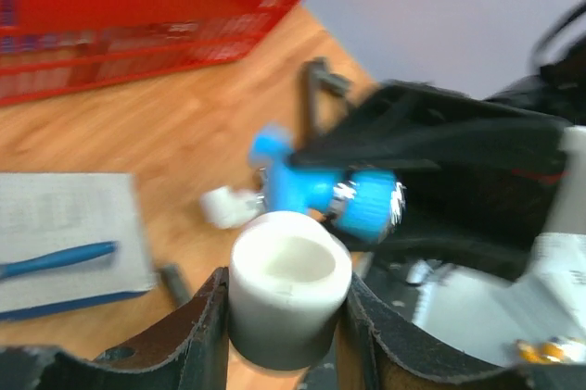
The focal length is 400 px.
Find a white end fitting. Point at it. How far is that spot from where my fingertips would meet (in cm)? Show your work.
Where the fingertips would meet: at (285, 273), depth ≈ 14.9 cm
White end fitting: at (291, 264), depth ≈ 11.5 cm
Ahead = object depth - fingertip depth = 11.5 - 14.9 = -3.4 cm
Right of the fingertips ≈ 0.2 cm
Down from the fingertips ≈ -0.6 cm
Straight-line distance = sqrt(ahead^2 + right^2 + down^2) = sqrt((-3.4)^2 + 0.2^2 + (-0.6)^2) = 3.5 cm
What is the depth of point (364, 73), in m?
0.746
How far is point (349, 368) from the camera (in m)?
0.106
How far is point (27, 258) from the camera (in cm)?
30.7
